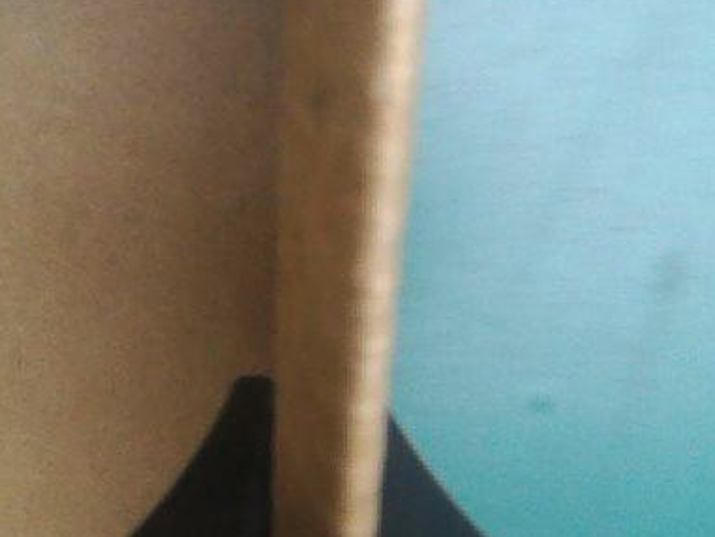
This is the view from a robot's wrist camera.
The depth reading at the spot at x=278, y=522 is 8.6 cm.
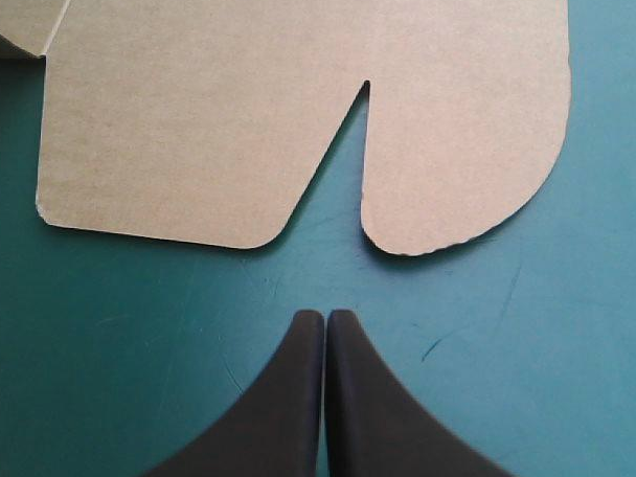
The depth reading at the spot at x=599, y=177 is 21.4 cm.
